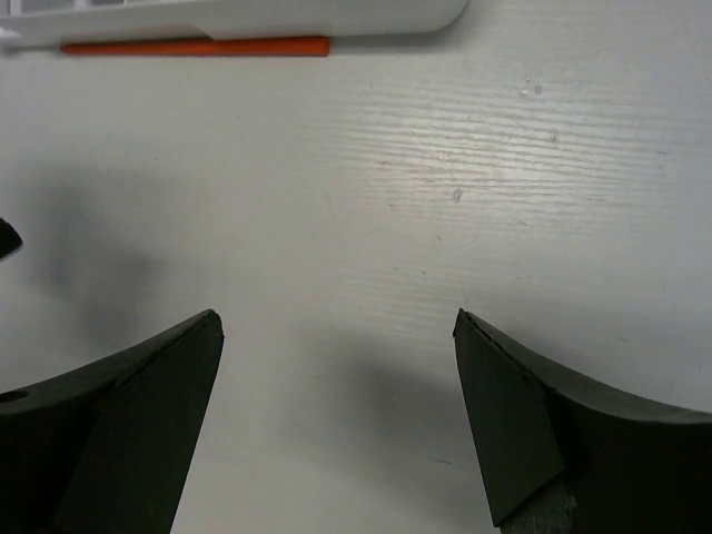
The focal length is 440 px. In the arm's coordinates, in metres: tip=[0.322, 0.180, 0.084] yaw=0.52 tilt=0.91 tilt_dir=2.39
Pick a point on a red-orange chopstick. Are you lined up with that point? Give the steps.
Red-orange chopstick: pixel (317, 47)
Going straight down, the gripper lands at: (394, 303)
Gap right in the image ≈ -0.038 m
Gap up in the image ≈ 0.128 m
Image right, in the arm's axes = (cos(yaw), sin(yaw)) = (cos(0.52), sin(0.52)) = (0.868, 0.497)
Image up, in the arm's axes = (-sin(yaw), cos(yaw)) = (-0.497, 0.868)
Move = gap right * image right + gap up * image up = -0.038 * (0.868, 0.497) + 0.128 * (-0.497, 0.868) = (-0.097, 0.092) m
New position = tip + move = (0.322, 0.180) + (-0.097, 0.092) = (0.225, 0.272) m
Distance to move = sqrt((-0.097)^2 + 0.092^2) = 0.134 m
Lined up (within 0.02 m)? 0.134 >= 0.02, so no
